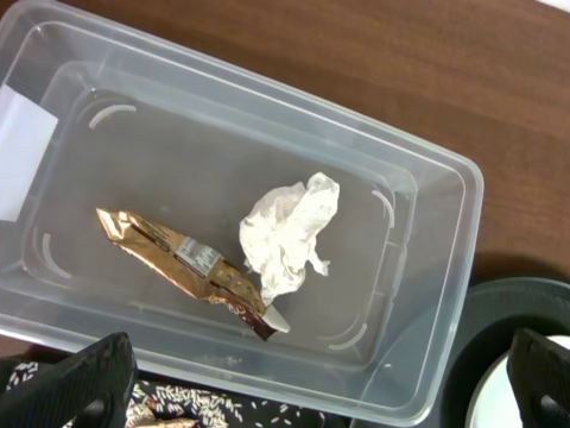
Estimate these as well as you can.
Query: How far does the gold-brown wrapper located at x=183, y=259 extend at its longest? (Unit: centimeters)
Result: Best guess, 14.4 cm.
Query: Calculate the distance from the gold-brown wrapper located at x=183, y=259 to the white napkin located at x=291, y=214. (Unit: centimeters)
Result: Straight line: 9.0 cm.
